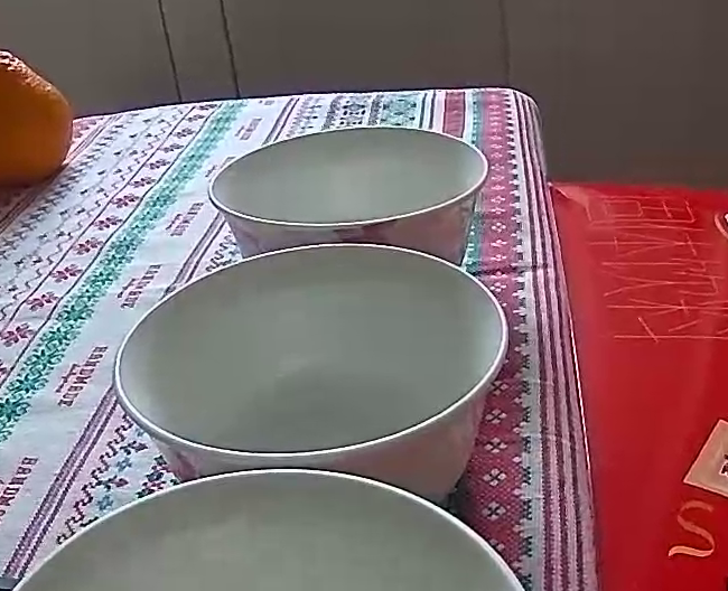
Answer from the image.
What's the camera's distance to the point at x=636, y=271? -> 379 millimetres
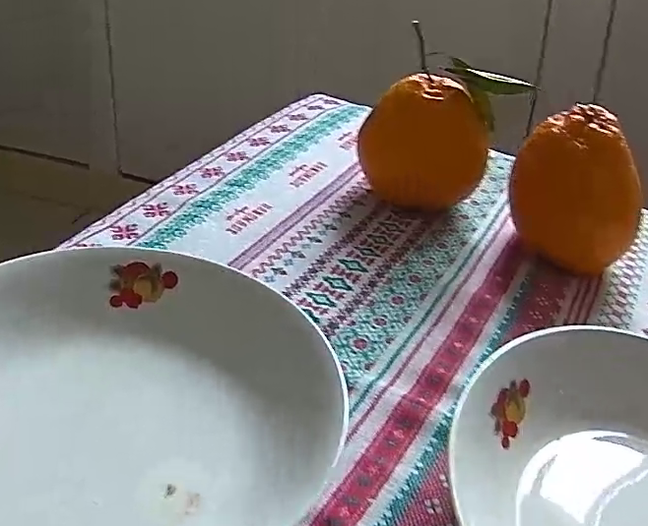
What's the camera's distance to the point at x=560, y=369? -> 306 millimetres
